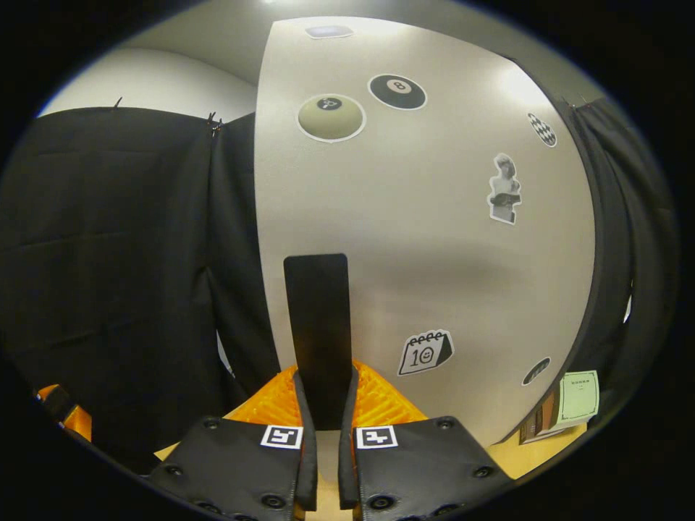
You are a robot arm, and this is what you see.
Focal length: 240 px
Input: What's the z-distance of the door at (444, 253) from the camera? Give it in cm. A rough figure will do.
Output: 15 centimetres
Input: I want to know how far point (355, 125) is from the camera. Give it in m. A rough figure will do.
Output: 0.14 metres
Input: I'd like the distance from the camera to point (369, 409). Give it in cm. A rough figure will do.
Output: 8 centimetres
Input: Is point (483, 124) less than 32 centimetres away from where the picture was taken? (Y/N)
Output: Y
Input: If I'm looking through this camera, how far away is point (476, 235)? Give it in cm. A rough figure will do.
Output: 15 centimetres
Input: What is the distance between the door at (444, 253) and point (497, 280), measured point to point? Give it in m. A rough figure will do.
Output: 0.06 metres
